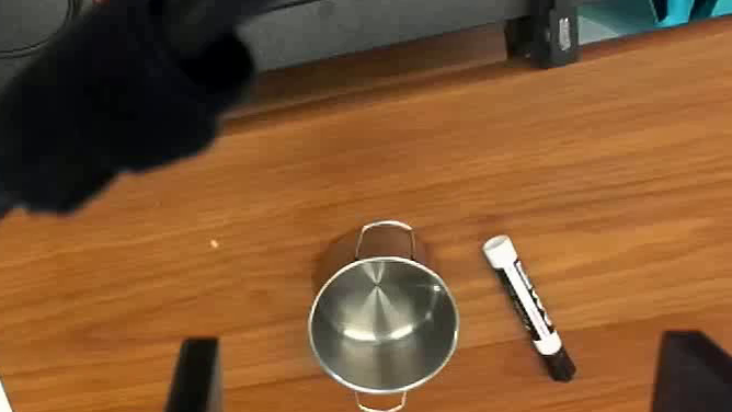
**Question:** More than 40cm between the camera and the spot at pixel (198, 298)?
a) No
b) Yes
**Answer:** b

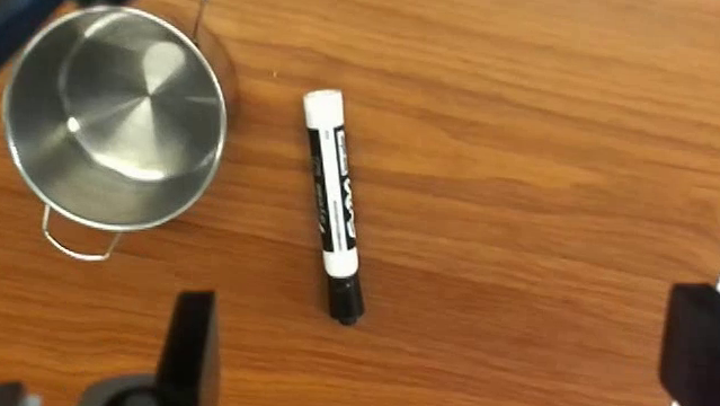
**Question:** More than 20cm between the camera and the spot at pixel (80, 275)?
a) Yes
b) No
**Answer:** a

